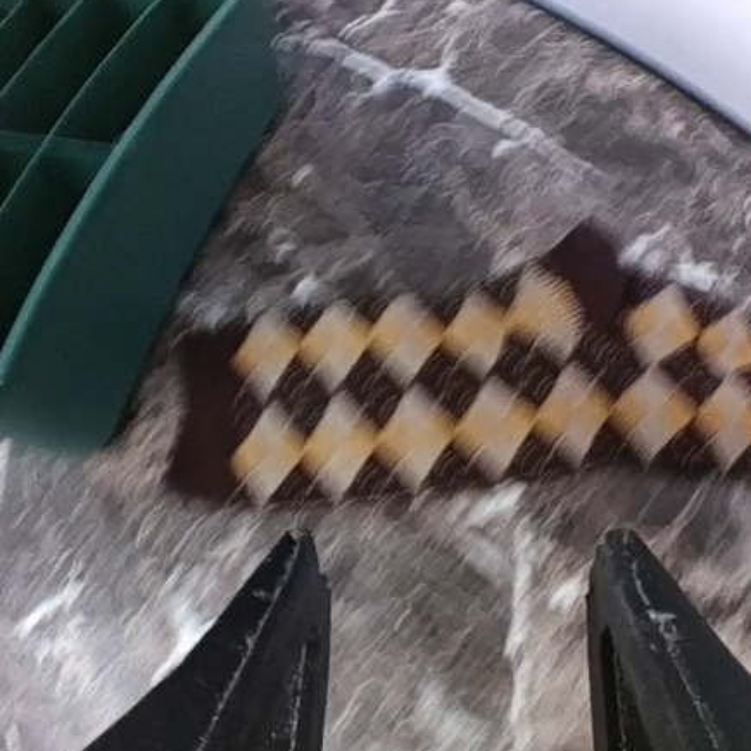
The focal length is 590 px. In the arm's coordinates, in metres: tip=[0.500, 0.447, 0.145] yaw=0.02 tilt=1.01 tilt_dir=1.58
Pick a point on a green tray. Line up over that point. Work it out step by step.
Green tray: at (99, 90)
Going straight down, the gripper lands at: (453, 578)
Offset right in the picture ≈ -0.155 m
Offset up in the picture ≈ 0.181 m
Picture right, in the arm's axes = (cos(yaw), sin(yaw)) = (cos(0.02), sin(0.02)) = (1.000, 0.020)
Picture up, in the arm's axes = (-sin(yaw), cos(yaw)) = (-0.020, 1.000)
Move = offset right × picture right + offset up × picture up = -0.155 × (1.000, 0.020) + 0.181 × (-0.020, 1.000) = (-0.159, 0.178) m
Goal = tip + move = (0.500, 0.447) + (-0.159, 0.178) = (0.341, 0.625) m
Distance to move = √((-0.159)² + 0.178²) = 0.239 m
Lined up already (within 0.02 m)? 0.239 ≥ 0.02, so no
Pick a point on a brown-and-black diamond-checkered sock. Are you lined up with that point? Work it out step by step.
Brown-and-black diamond-checkered sock: at (570, 365)
Going straight down, the gripper lands at: (453, 578)
Offset right in the picture ≈ 0.043 m
Offset up in the picture ≈ 0.075 m
Picture right, in the arm's axes = (cos(yaw), sin(yaw)) = (cos(0.02), sin(0.02)) = (1.000, 0.020)
Picture up, in the arm's axes = (-sin(yaw), cos(yaw)) = (-0.020, 1.000)
Move = offset right × picture right + offset up × picture up = 0.043 × (1.000, 0.020) + 0.075 × (-0.020, 1.000) = (0.041, 0.076) m
Goal = tip + move = (0.500, 0.447) + (0.041, 0.076) = (0.541, 0.523) m
Distance to move = √(0.041² + 0.076²) = 0.086 m
Lined up (within 0.02 m)? 0.086 ≥ 0.02, so no
